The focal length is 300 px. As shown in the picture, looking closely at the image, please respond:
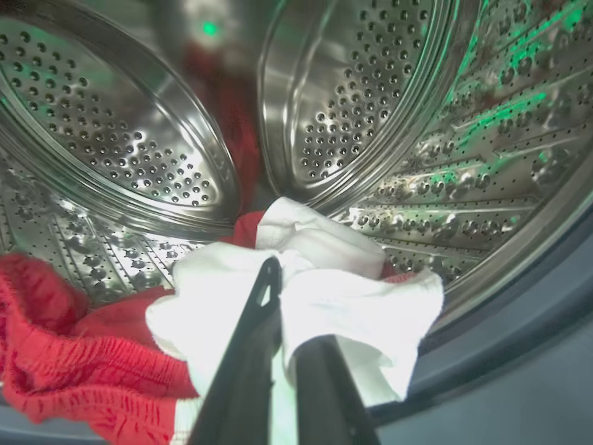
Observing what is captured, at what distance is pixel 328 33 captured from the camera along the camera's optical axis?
296mm

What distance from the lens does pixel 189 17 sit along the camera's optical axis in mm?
274

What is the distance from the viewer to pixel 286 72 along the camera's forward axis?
0.32 m

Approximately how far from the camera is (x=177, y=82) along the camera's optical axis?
31.2 cm

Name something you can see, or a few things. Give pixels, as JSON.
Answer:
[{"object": "white cloth", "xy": [357, 308]}]

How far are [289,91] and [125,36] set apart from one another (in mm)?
164

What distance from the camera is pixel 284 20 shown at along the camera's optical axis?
0.29m

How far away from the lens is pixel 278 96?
0.33 m

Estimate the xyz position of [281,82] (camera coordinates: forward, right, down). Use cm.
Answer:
(32.1, -1.6, -14.6)

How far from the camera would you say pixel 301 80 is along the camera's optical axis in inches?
12.73

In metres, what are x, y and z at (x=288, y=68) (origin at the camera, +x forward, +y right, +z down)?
(0.315, -0.008, -0.157)

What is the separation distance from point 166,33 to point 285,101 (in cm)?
12.9

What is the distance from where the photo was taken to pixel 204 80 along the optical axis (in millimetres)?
311
